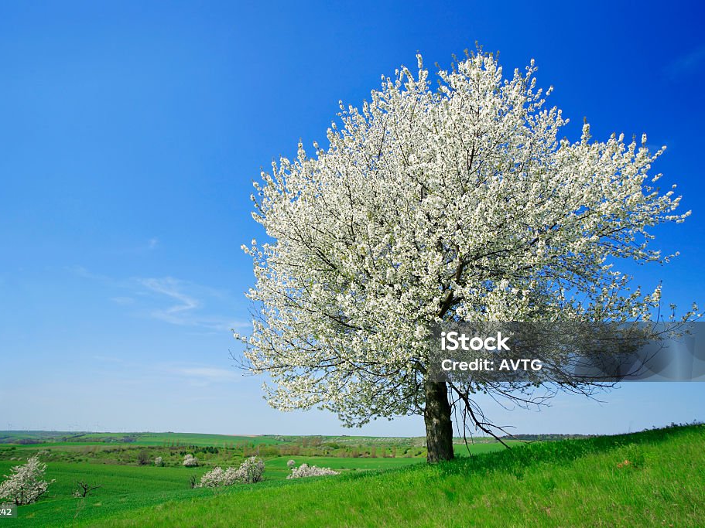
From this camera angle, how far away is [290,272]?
62.9 feet

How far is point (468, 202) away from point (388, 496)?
31.6 feet

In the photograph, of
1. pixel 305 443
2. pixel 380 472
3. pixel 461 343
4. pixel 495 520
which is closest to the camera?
pixel 495 520

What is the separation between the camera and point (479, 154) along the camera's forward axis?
53.8 ft

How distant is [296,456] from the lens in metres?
61.5

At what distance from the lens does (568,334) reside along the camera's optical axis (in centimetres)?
1501

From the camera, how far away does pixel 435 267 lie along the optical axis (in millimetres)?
14659

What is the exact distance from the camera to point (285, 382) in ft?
57.7

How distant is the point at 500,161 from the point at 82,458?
80362 millimetres

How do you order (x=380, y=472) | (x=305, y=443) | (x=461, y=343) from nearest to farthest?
1. (x=461, y=343)
2. (x=380, y=472)
3. (x=305, y=443)

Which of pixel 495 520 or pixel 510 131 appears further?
pixel 510 131

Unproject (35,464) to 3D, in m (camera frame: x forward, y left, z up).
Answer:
(39.33, 28.13, -17.83)

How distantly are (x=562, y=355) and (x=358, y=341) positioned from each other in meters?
7.04

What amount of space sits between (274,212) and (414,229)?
6.77 metres

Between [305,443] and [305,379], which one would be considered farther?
[305,443]

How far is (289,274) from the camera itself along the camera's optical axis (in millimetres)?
19232

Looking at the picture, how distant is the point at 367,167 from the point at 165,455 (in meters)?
70.5

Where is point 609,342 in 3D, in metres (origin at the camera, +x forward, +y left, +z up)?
(15.45, -8.94, -2.71)

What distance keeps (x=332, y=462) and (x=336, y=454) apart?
12.7 meters

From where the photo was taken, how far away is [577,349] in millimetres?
15343

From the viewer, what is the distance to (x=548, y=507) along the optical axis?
9786mm

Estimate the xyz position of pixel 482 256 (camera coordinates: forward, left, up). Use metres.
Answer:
(15.50, -4.54, 0.27)

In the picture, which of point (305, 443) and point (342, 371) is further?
point (305, 443)
